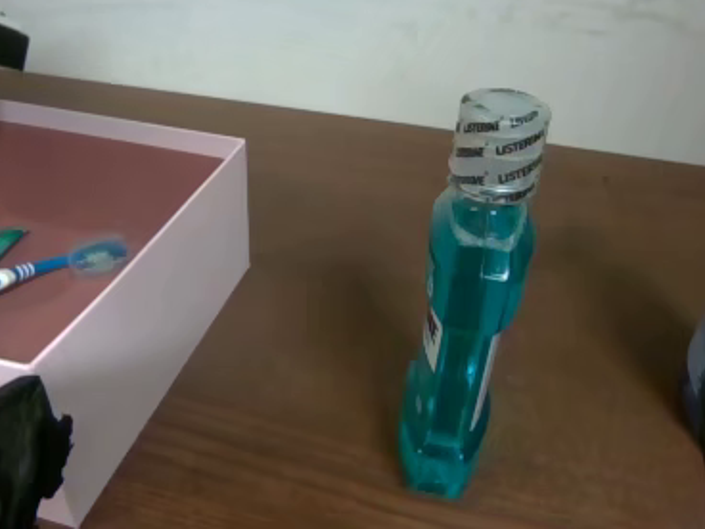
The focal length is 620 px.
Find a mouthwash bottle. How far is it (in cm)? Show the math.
Location: (481, 230)
Edges: (426, 285), (519, 300)
Apparent size = √((519 - 426)² + (300 - 285)²) = 94 px
True size ≈ 3.3 cm
Depth = focal length × true size / apparent size = 620 × 3.3 / 94 = 21.8 cm
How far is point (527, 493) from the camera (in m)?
0.28
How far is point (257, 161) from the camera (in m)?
0.54
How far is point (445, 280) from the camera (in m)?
0.22
